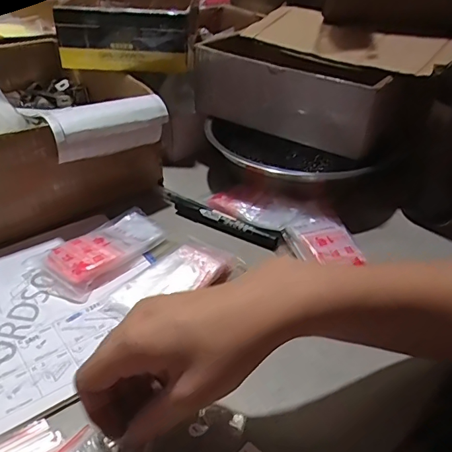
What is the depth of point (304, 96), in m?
0.523
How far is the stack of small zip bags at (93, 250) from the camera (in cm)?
45.9
